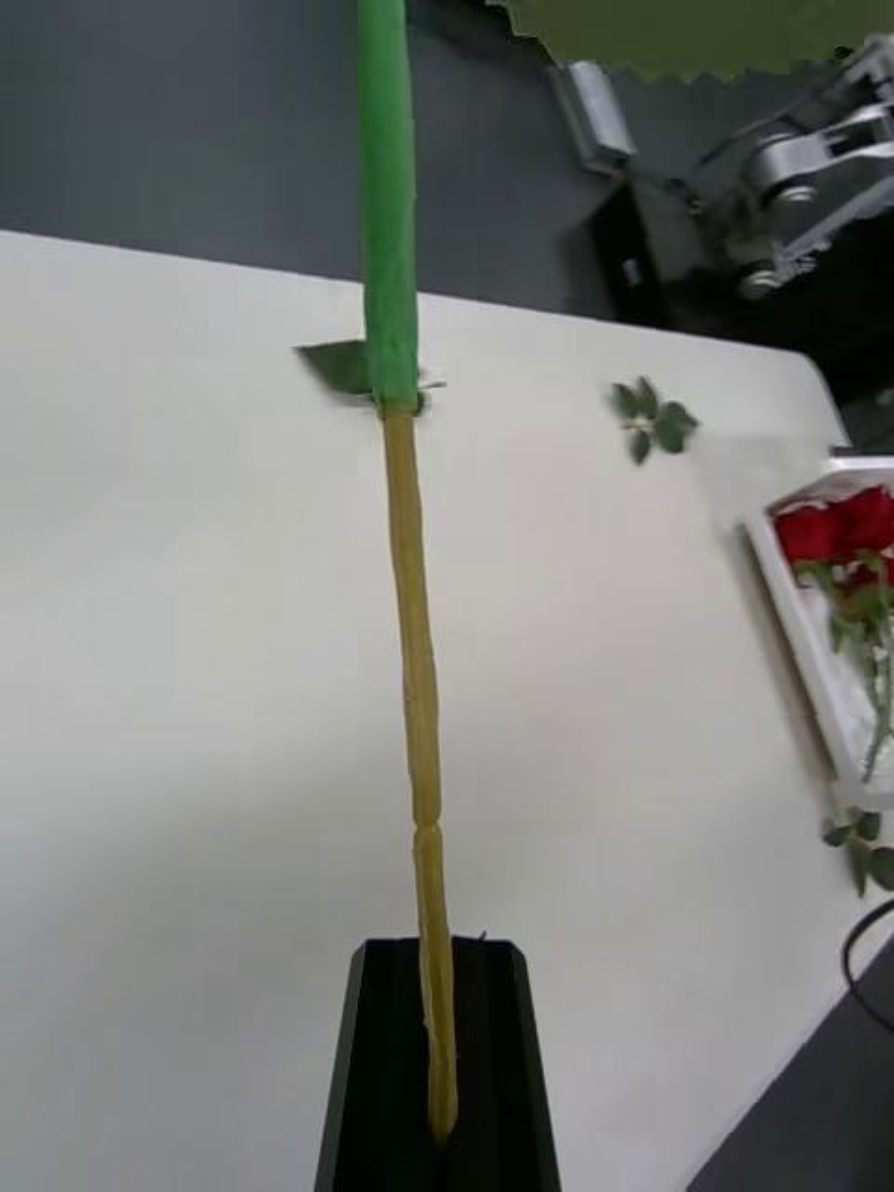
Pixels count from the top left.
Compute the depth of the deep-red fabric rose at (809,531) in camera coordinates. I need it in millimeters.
794mm
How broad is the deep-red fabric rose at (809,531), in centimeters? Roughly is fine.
6cm
